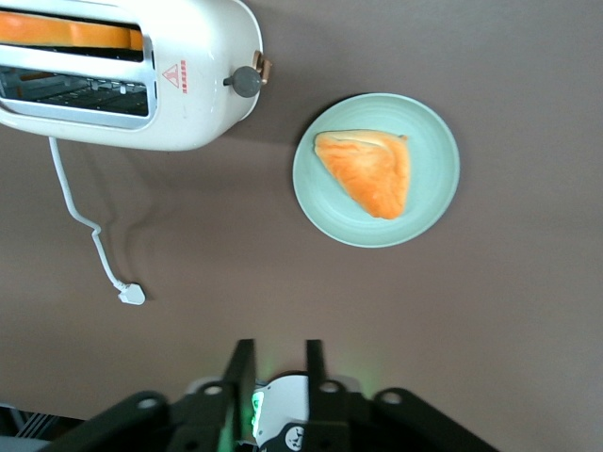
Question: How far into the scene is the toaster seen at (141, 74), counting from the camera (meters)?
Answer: 0.283 m

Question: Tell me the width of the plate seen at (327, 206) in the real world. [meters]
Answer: 0.200 m

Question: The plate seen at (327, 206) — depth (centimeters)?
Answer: 48.4 cm

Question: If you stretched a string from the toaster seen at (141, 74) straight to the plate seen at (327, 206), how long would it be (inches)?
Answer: 10.7 in

